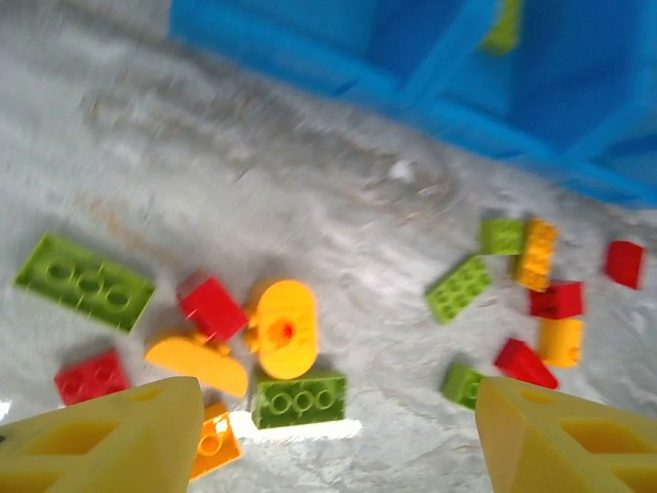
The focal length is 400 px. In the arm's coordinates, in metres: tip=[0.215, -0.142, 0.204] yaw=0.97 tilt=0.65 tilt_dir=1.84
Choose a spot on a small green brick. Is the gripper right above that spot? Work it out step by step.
Small green brick: pixel (60, 271)
Where the gripper would land: (230, 322)
Gap right in the image ≈ -0.084 m
Gap up in the image ≈ 0.027 m
Image right, in the arm's axes = (cos(yaw), sin(yaw)) = (cos(0.97), sin(0.97)) = (0.565, 0.825)
Image up, in the arm's axes = (-sin(yaw), cos(yaw)) = (-0.825, 0.565)
Move = gap right × image right + gap up × image up = -0.084 × (0.565, 0.825) + 0.027 × (-0.825, 0.565) = (-0.070, -0.054) m
Goal = tip + move = (0.215, -0.142) + (-0.070, -0.054) = (0.145, -0.196) m
Length of the move = √((-0.070)² + (-0.054)²) = 0.088 m
Lined up (within 0.02 m)? 0.088 ≥ 0.02, so no
